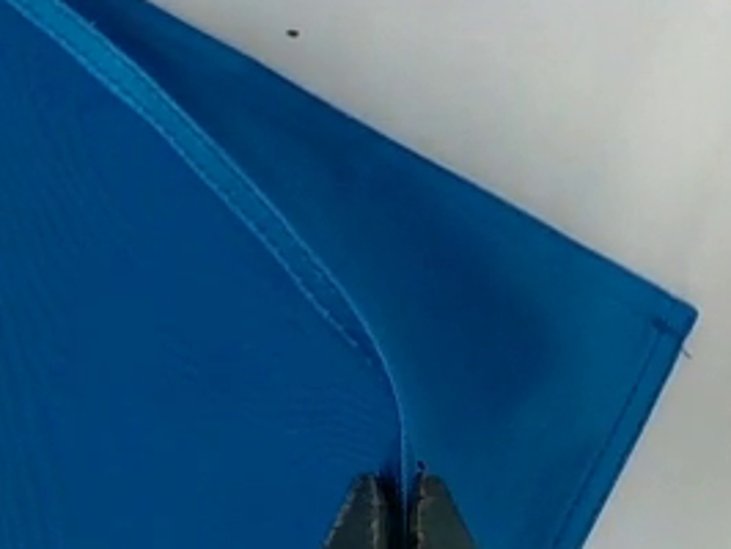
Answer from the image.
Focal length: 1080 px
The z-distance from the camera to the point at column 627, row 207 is 246 millimetres.
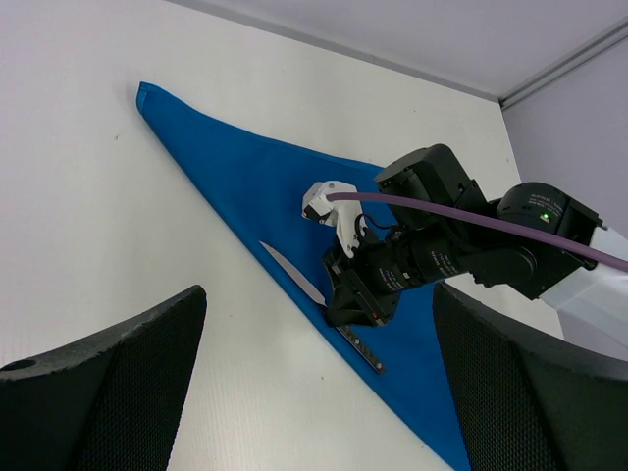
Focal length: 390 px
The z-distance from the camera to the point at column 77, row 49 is 414 millimetres.
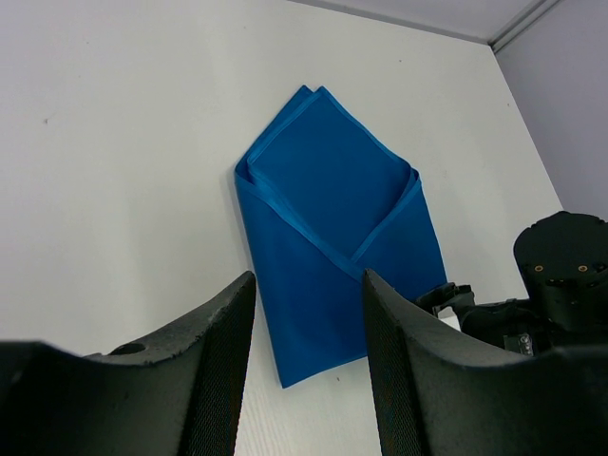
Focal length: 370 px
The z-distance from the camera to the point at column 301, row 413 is 341 millimetres.
